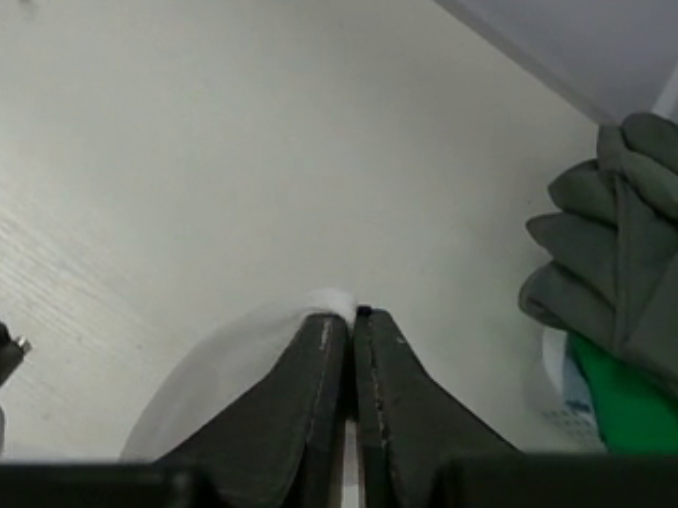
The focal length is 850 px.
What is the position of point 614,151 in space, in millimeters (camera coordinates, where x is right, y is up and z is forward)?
(184, 69, 557)

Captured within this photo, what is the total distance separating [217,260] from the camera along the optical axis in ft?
1.875

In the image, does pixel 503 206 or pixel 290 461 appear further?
pixel 503 206

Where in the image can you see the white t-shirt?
(230, 380)

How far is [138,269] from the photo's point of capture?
1.812 feet

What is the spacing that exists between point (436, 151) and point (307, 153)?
0.355ft

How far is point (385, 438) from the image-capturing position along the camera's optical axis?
0.087 metres

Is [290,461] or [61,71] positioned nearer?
[290,461]

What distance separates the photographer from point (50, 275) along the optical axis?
53.2cm

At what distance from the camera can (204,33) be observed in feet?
2.115

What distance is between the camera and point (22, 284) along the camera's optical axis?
0.525 meters

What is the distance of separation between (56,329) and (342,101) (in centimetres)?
27.7

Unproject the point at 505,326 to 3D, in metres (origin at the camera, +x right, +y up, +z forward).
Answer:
(0.122, -0.053, 0.622)

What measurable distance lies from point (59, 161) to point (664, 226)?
1.269ft

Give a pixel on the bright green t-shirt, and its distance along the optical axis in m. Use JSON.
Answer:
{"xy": [625, 404], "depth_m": 0.462}

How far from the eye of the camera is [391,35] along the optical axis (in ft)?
2.314

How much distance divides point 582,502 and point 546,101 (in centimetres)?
73.2

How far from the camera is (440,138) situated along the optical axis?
2.216 feet
